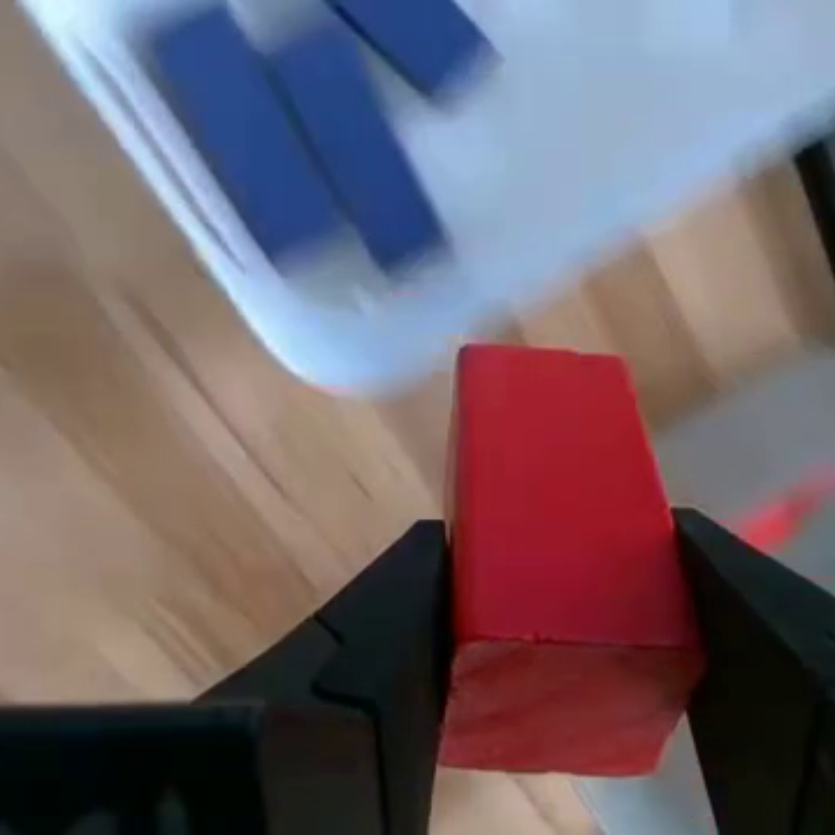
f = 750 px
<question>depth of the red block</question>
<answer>Maybe 8.9 cm.</answer>
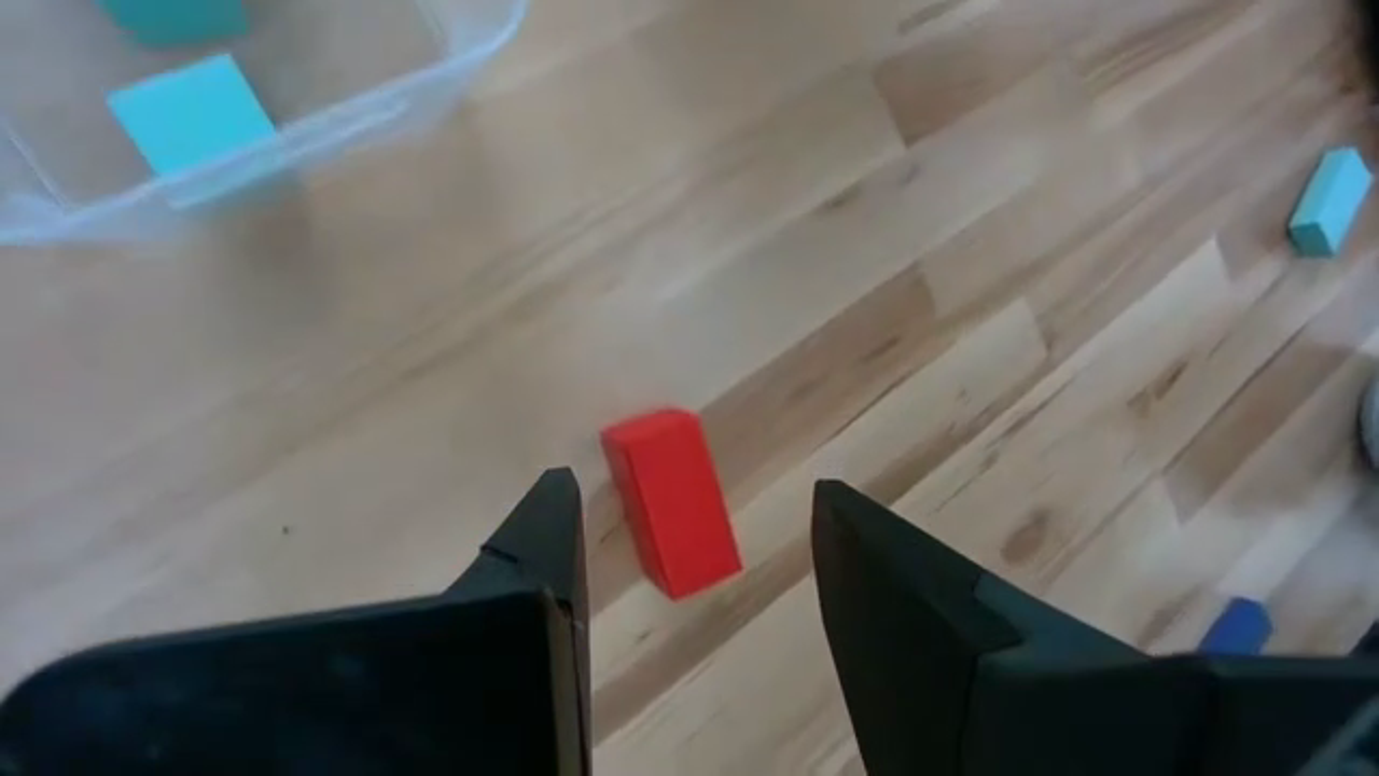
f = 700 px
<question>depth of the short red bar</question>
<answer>Maybe 24.4 cm.</answer>
